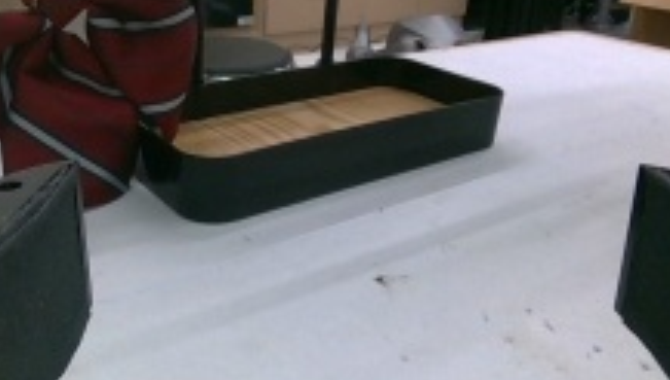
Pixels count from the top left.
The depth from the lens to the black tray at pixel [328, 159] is 31 cm.
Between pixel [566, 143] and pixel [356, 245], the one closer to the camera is pixel [356, 245].
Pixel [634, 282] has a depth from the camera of 10 cm.
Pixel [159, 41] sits 29 cm from the camera.
